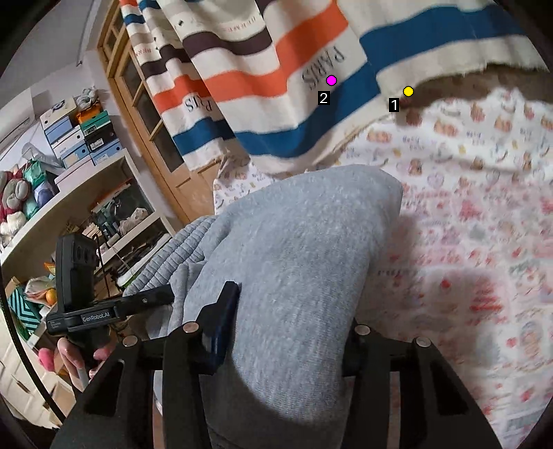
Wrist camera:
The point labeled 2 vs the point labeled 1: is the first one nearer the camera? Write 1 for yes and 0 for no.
0

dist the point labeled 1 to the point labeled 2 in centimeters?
15.4 cm

